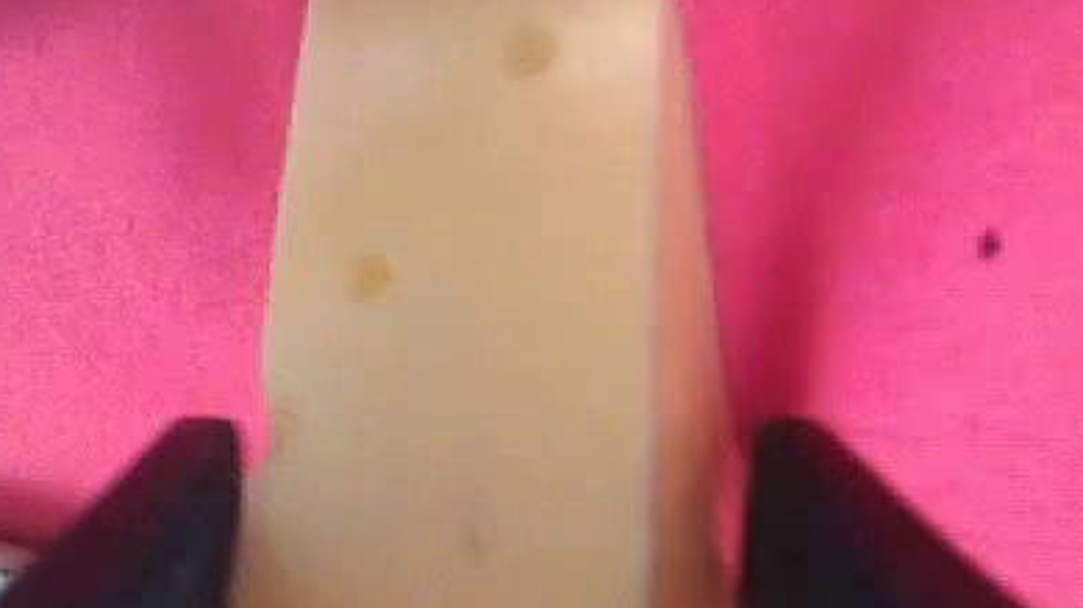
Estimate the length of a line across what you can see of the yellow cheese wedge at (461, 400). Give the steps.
Real size ~ 3.8 cm
Endpoints: (267, 376), (719, 432)
Size in the image = sqrt((719 - 267)**2 + (432 - 376)**2) = 455 px
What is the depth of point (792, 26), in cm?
11.5
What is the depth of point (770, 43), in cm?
11.6
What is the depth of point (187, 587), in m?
0.096
